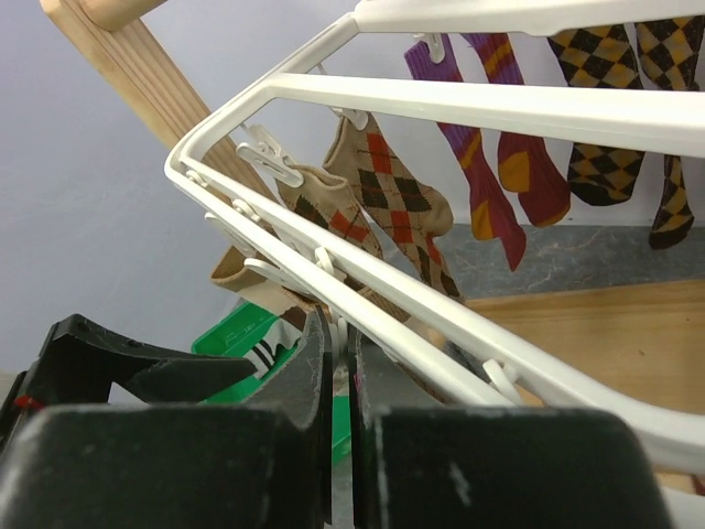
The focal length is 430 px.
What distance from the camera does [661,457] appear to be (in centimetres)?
8.7

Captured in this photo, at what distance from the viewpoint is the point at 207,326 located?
0.99 meters

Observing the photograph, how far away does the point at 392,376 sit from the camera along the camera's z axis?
9.2 cm

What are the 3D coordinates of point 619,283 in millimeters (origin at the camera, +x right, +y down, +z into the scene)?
(375, 25, 593)

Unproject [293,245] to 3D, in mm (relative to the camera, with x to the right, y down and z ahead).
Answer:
(-25, -9, 191)

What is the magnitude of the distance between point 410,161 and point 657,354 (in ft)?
1.53

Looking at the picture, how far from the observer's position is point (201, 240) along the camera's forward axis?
0.96m

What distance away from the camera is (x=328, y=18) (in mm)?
620

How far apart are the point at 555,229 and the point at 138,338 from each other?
809 millimetres

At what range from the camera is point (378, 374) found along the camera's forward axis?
0.09 m

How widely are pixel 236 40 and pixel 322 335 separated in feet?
2.48

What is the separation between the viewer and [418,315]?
0.426 feet

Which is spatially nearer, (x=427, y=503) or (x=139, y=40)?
(x=427, y=503)

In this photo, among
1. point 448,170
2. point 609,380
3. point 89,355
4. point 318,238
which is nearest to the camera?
point 318,238

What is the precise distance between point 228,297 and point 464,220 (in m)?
0.58

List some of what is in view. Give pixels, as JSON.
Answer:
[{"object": "argyle socks", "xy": [402, 193]}, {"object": "hanger", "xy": [496, 105]}]

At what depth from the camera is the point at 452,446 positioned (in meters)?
0.03

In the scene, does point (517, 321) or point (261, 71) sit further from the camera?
point (261, 71)
